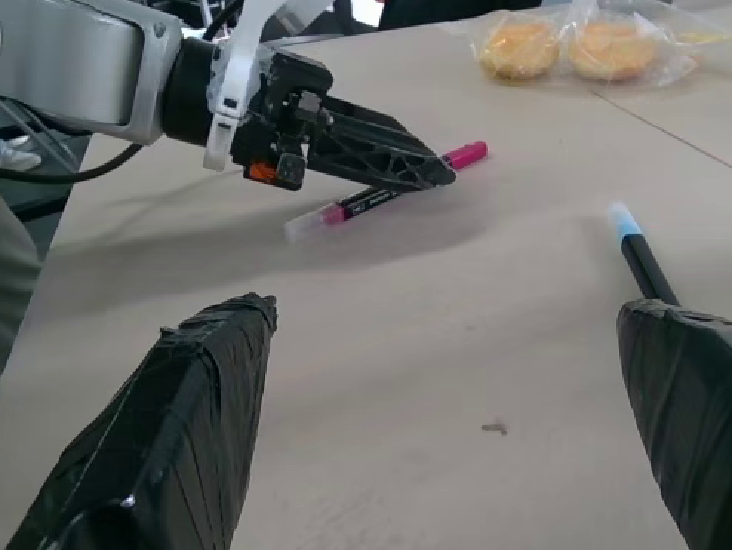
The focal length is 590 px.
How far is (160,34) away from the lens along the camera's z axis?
0.247m

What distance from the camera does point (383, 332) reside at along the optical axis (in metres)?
0.239

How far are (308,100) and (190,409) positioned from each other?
0.694 feet

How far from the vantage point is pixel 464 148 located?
357 mm

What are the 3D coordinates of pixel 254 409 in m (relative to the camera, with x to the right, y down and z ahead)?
(-0.018, 0.021, 0.093)

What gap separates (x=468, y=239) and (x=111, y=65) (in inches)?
6.96

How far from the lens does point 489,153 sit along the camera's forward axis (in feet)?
1.197

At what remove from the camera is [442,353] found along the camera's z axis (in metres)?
0.225

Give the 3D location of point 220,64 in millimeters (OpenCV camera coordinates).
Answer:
(-62, -89, 248)

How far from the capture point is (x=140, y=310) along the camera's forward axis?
27.2 cm

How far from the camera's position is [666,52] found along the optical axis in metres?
0.416

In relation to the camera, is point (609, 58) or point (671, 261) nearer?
point (671, 261)

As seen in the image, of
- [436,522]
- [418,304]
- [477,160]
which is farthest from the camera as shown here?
[477,160]

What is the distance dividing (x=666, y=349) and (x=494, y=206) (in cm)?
23.1

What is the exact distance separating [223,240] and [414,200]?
10.5cm

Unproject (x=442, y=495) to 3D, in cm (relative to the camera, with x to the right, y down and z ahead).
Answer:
(2.3, 6.7, 17.7)

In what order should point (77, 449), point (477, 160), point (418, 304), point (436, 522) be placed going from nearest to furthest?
1. point (77, 449)
2. point (436, 522)
3. point (418, 304)
4. point (477, 160)

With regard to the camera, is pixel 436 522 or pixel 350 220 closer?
pixel 436 522

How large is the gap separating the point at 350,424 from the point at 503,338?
2.74 inches

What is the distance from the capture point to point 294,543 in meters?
0.171

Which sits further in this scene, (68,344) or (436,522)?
(68,344)

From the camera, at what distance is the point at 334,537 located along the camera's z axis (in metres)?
0.172

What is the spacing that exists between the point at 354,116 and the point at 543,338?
138 mm
